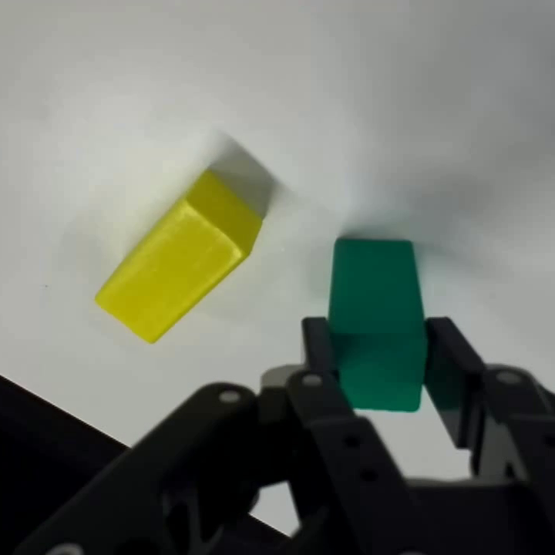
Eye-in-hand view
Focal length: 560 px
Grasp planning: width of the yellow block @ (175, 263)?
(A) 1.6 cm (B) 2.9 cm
B
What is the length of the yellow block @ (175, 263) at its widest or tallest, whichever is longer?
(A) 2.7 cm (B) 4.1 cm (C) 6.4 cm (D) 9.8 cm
C
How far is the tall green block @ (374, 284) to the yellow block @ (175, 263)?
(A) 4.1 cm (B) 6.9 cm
B
